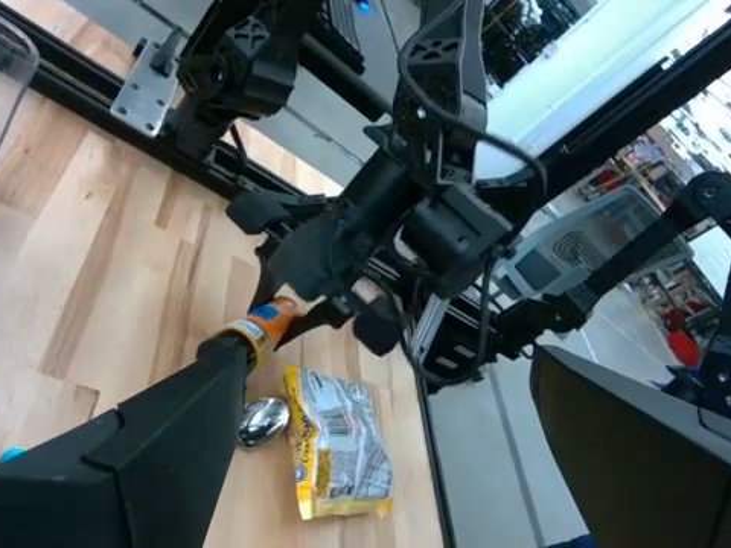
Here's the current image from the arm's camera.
Q1. Is the spot at 319,391 nearer the camera than the spot at 599,52, or is it the reverse?
A1. spot at 319,391

Q2. Is it the case that the jar seen at 264,323 lies farther from the camera than the spot at 495,385?
A2. No

Q3. Say how far the jar seen at 264,323 is from the spot at 22,506. (Unit: inches) Roughly is fine.
A3. 16

